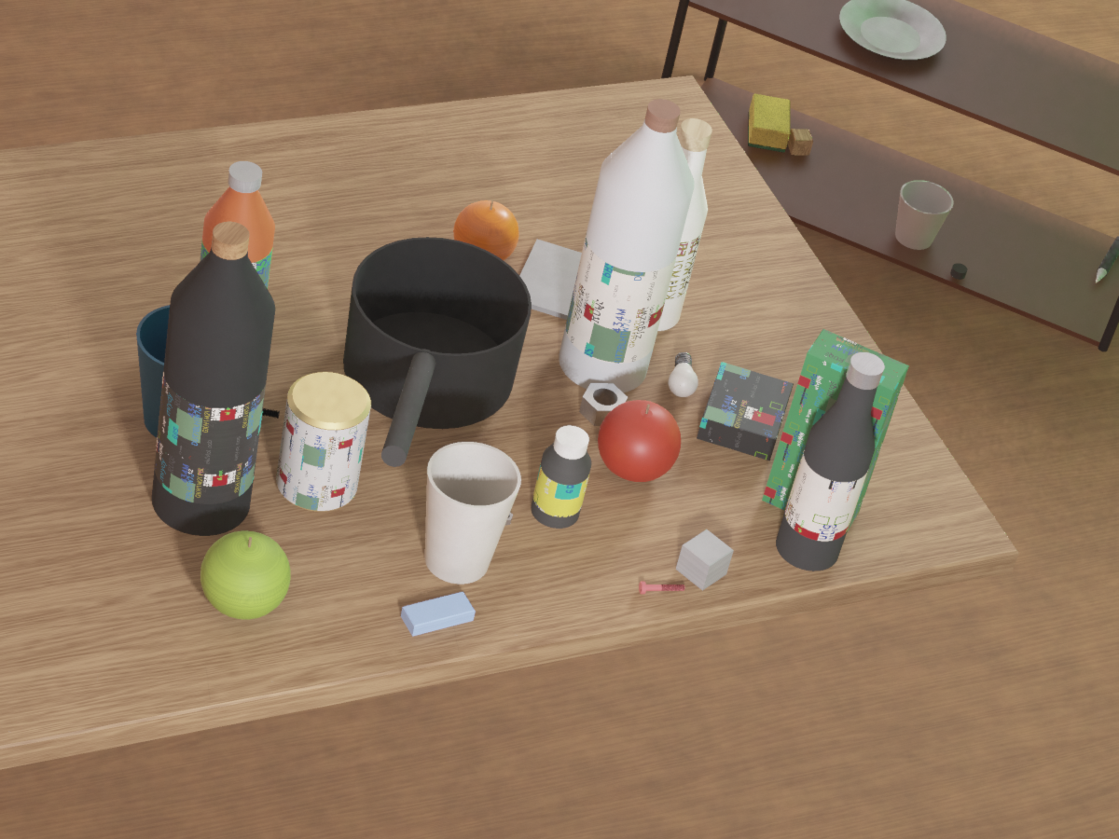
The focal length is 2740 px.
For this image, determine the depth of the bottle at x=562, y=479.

2.46 m

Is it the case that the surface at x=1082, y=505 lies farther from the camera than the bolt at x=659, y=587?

yes

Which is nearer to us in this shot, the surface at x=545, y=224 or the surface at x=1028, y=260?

the surface at x=545, y=224

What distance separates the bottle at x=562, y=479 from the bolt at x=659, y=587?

0.13 m

